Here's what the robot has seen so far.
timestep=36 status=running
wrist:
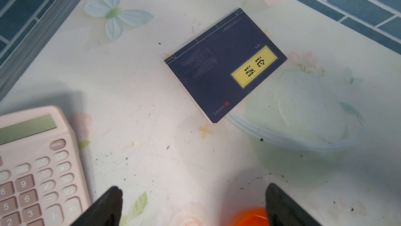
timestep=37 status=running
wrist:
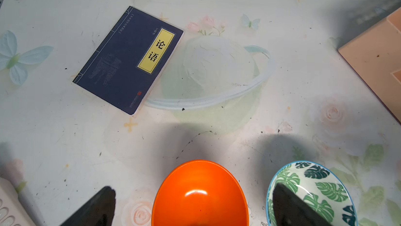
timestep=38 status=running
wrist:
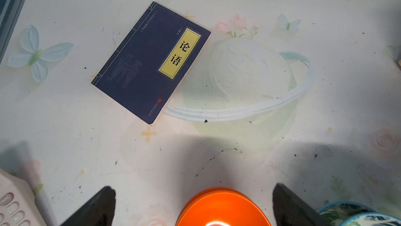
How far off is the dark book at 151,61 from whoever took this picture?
28.2 cm

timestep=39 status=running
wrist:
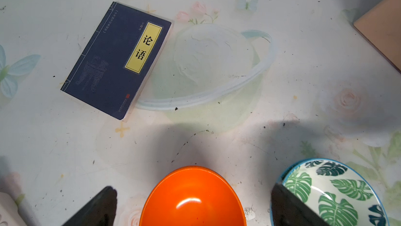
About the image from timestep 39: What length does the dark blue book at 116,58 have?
18.1 cm

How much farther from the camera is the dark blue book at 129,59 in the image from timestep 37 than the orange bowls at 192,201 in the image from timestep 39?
7.8 cm

